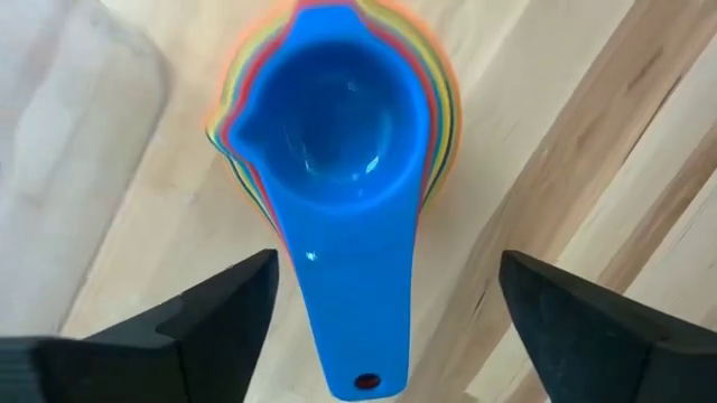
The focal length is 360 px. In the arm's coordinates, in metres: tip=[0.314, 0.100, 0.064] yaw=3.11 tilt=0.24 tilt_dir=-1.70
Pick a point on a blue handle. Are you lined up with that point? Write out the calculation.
Blue handle: at (353, 325)
Spot straight below the gripper: (392, 263)
Offset right in the picture ≈ -0.012 m
Offset up in the picture ≈ -0.021 m
Picture right, in the arm's axes = (cos(yaw), sin(yaw)) = (cos(3.11), sin(3.11)) = (-1.000, 0.032)
Picture up, in the arm's axes = (-sin(yaw), cos(yaw)) = (-0.032, -1.000)
Move = offset right × picture right + offset up × picture up = -0.012 × (-1.000, 0.032) + (-0.021) × (-0.032, -1.000) = (0.013, 0.021) m
Target = tip + move = (0.314, 0.100) + (0.013, 0.021) = (0.327, 0.121) m
Distance to move = √(0.013² + 0.021²) = 0.025 m
Lined up (within 0.02 m)? 0.025 ≥ 0.02, so no
